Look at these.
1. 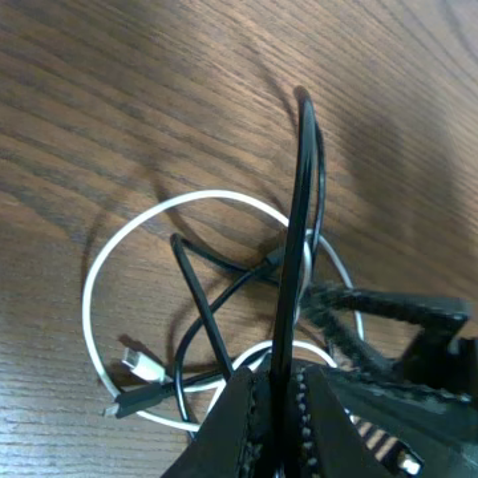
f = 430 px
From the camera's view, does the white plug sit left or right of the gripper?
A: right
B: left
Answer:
B: left
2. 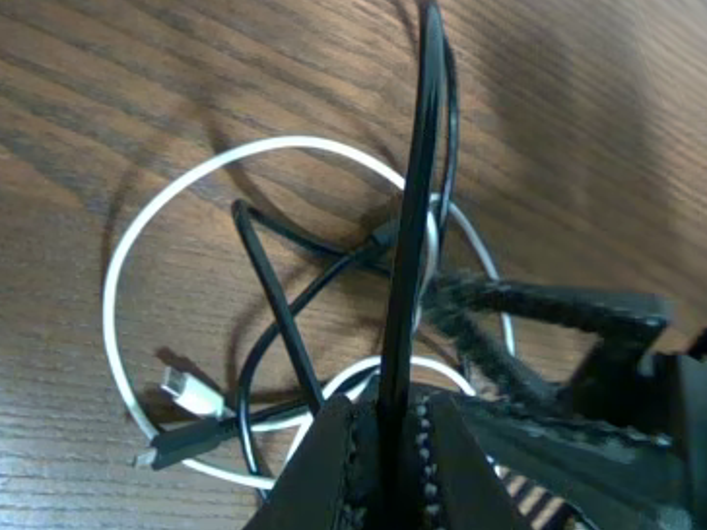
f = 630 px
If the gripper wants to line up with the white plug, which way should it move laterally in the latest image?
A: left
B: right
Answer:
A: left
